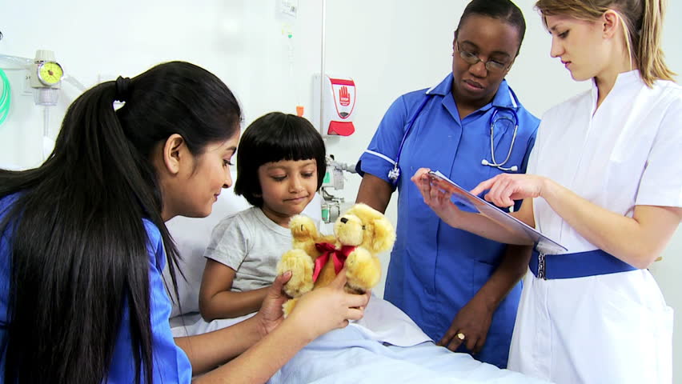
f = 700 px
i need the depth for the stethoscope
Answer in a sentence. The camera sees the stethoscope at a depth of 5.5 ft.
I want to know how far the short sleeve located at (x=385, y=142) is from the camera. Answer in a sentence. The short sleeve located at (x=385, y=142) appears at a camera distance of 5.9 ft.
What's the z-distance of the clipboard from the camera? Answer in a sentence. From where the picture was taken, the clipboard is about 4.5 ft away.
